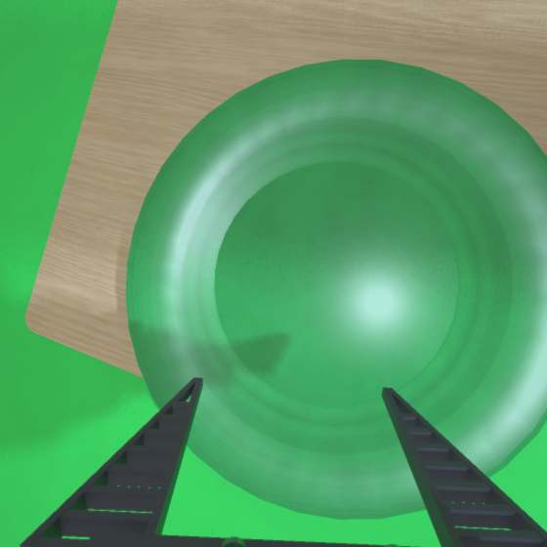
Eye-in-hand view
How far sideways must you move the gripper to be aligned with the plate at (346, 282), in inches?

right by 1.4

Determine the lateral and vertical displacement of the end effector required to align it with the point at (510, 437) in the gripper frame. (Unit: inches)

right by 4.1, down by 1.5

How far is the fingertip position from the point at (413, 335), in inches? Leave out the unit.

3.6

From the wrist camera view, how far is the point at (246, 147) from the fingertips, in inches? Leave out the unit.

6.1

To aim the TCP right at the plate, is that up or down in the image?

up

